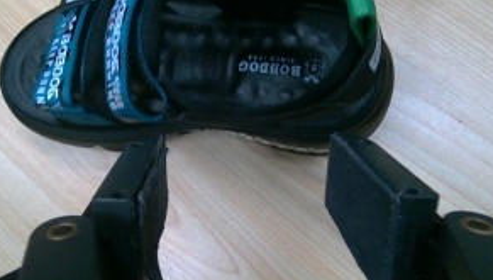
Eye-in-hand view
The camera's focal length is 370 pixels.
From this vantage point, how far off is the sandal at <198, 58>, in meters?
0.179 m.

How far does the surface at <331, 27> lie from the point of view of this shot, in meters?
0.171 m.

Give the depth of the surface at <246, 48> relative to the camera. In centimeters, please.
17.6 cm.

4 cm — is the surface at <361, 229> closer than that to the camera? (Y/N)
N.

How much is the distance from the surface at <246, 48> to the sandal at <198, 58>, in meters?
0.024 m.

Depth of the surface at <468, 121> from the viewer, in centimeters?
19.3 cm.

